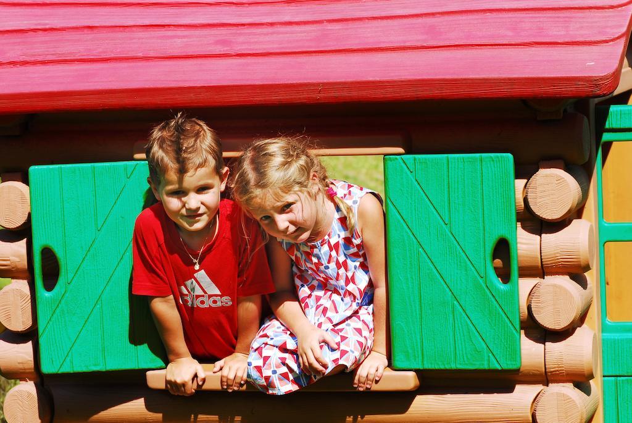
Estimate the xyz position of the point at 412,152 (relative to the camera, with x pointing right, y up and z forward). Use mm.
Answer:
(418, 254, 7273)

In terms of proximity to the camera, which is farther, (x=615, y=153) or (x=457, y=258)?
(x=615, y=153)

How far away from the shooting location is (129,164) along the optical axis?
279 inches

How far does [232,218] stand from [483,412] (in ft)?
4.44

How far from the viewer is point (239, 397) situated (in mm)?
7523

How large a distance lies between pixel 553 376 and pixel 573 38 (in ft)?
4.73

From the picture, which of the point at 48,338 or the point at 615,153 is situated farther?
the point at 615,153

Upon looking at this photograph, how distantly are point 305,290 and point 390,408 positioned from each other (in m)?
0.64

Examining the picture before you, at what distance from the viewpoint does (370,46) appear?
7148mm

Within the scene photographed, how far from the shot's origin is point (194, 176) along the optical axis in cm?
666

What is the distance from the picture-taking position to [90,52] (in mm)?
7547

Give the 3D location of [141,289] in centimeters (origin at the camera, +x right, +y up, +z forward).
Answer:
(-72, -32, 694)

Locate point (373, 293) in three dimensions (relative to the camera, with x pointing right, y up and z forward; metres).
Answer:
(0.26, -0.36, 7.43)

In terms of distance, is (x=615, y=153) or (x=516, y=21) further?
(x=615, y=153)

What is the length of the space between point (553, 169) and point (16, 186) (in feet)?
7.81

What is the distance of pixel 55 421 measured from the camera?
7.79 metres

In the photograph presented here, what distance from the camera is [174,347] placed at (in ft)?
23.7

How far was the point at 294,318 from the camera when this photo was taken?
7.12m

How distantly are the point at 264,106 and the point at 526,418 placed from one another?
1.73 metres

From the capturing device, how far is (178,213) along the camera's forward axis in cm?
677

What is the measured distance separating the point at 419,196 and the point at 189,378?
4.08 feet
